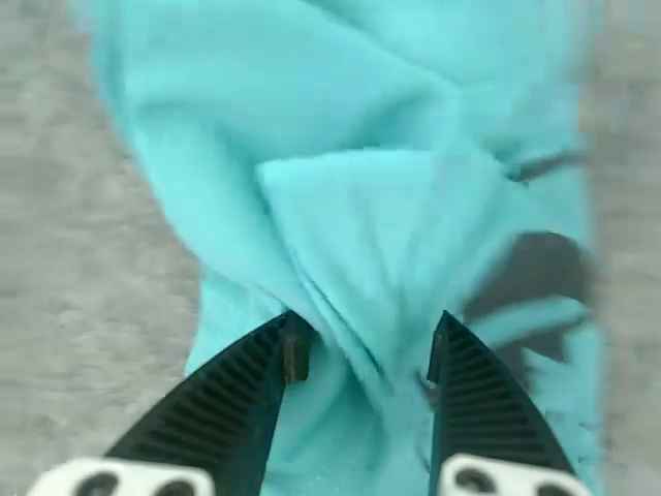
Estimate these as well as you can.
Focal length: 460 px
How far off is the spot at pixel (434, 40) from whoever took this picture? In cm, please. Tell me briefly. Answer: It's roughly 11.0cm from the lens.
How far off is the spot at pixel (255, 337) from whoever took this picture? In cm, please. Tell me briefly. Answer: It's roughly 11.6cm from the lens.
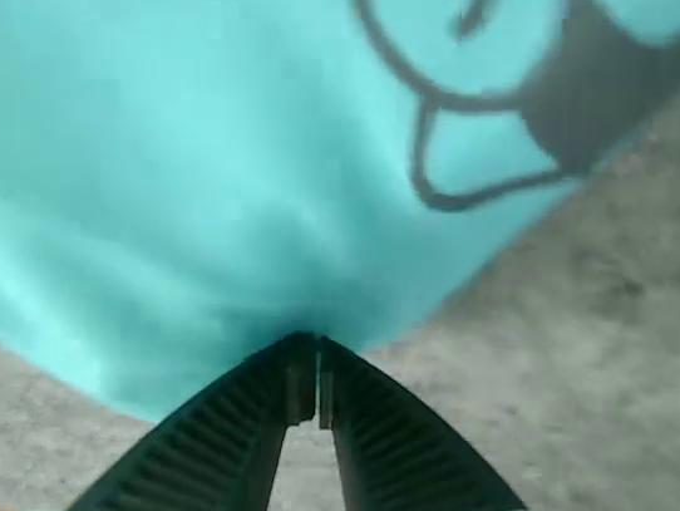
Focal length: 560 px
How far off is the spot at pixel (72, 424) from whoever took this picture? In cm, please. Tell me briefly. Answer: It's roughly 17.5cm from the lens.
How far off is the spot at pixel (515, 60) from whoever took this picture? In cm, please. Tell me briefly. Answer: It's roughly 9.2cm from the lens.
